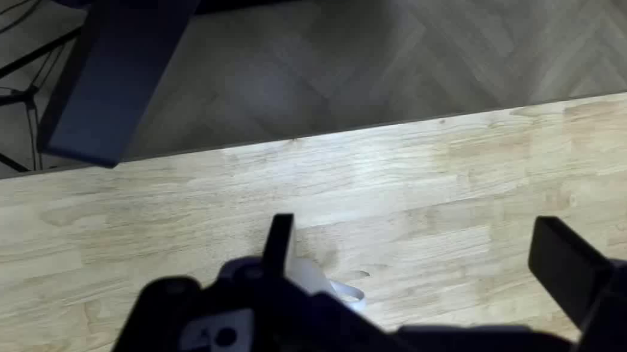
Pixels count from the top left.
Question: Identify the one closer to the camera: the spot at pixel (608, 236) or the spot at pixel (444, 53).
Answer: Pretty sure it's the spot at pixel (608, 236).

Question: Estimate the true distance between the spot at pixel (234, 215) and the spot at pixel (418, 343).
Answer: About 56.9 cm apart.

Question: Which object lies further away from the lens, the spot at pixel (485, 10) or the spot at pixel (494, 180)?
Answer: The spot at pixel (485, 10) is further.

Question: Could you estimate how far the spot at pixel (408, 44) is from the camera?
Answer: The depth is 155.0 cm.

